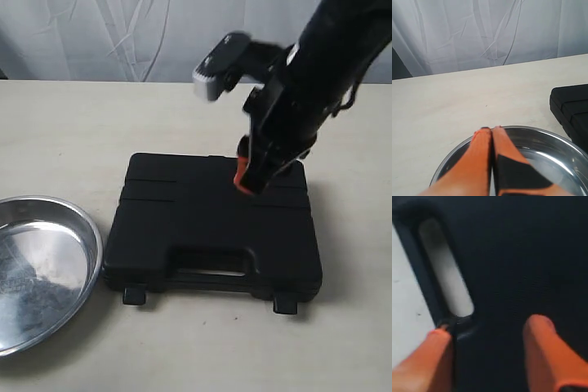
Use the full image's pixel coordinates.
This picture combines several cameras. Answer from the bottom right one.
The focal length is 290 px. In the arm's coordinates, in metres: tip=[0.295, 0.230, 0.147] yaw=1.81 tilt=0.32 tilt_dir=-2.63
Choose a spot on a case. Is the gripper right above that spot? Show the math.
Case: pixel (570, 240)
Going straight down, the gripper lands at: (501, 297)
Gap right in the image ~ 0.050 m
Gap up in the image ~ 0.045 m
Image right, in the arm's axes = (cos(yaw), sin(yaw)) = (cos(1.81), sin(1.81)) = (-0.237, 0.972)
Image up, in the arm's axes = (-sin(yaw), cos(yaw)) = (-0.972, -0.237)
Move = gap right * image right + gap up * image up = 0.050 * (-0.237, 0.972) + 0.045 * (-0.972, -0.237) = (-0.056, 0.038) m
Target = tip + move = (0.295, 0.230) + (-0.056, 0.038) = (0.239, 0.268) m
Distance to move = sqrt((-0.056)**2 + 0.038**2) = 0.068 m
Lined up (within 0.02 m)? 0.068 >= 0.02, so no
